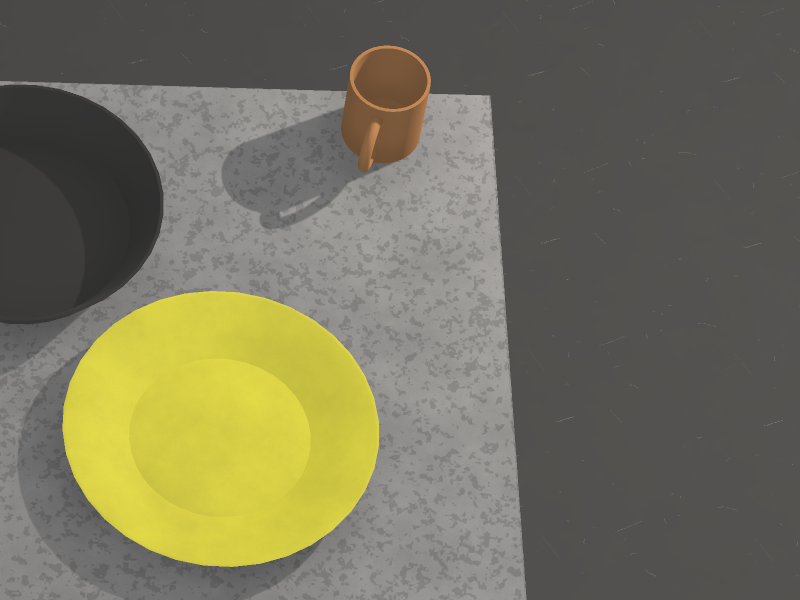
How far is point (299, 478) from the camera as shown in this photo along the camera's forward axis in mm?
2696

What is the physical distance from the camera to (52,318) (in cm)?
271.1

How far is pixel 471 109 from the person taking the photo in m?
2.92

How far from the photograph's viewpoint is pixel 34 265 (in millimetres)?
2777

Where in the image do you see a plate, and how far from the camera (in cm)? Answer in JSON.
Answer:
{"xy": [220, 428], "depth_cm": 271.3}

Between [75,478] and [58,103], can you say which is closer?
[75,478]

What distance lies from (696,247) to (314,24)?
0.54 m

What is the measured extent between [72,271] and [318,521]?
31.7cm

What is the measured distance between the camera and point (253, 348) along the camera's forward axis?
9.031ft

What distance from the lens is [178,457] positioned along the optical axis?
2.69m

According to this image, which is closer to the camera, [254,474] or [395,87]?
[254,474]

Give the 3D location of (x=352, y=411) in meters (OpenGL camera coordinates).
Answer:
(-0.040, -0.093, -2.721)

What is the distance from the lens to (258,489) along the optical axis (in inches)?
105.76

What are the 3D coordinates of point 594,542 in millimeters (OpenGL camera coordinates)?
(216, -269, -3627)

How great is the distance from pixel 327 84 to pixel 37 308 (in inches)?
47.76

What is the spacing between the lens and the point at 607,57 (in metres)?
3.99

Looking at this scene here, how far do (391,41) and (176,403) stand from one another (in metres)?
1.32
